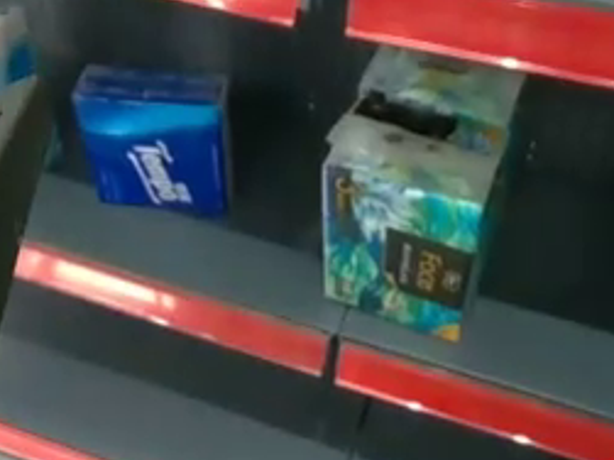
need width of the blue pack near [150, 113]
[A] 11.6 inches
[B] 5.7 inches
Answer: B
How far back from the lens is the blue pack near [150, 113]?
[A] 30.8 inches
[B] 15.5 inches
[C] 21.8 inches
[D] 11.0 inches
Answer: A
